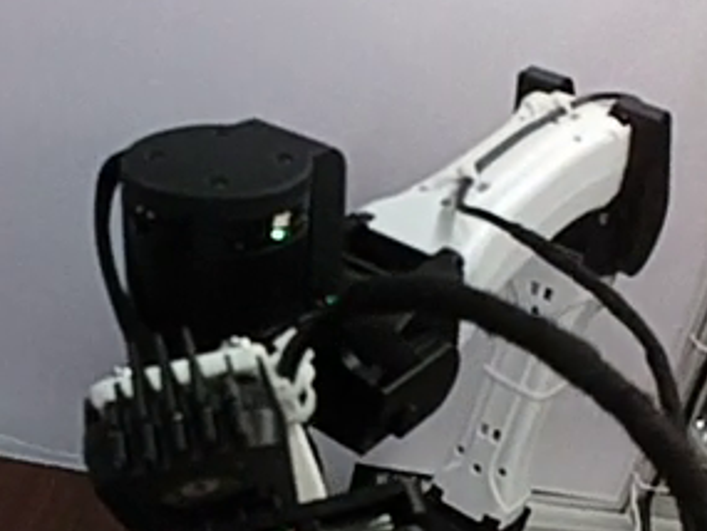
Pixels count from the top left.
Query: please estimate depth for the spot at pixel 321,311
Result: ~267mm.
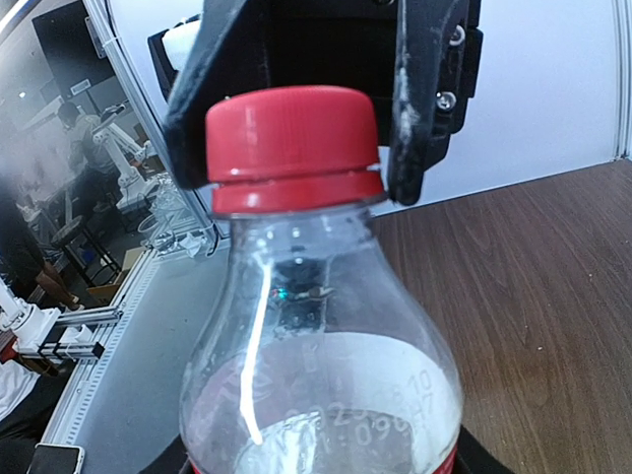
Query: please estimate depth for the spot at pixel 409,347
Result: ~63mm.
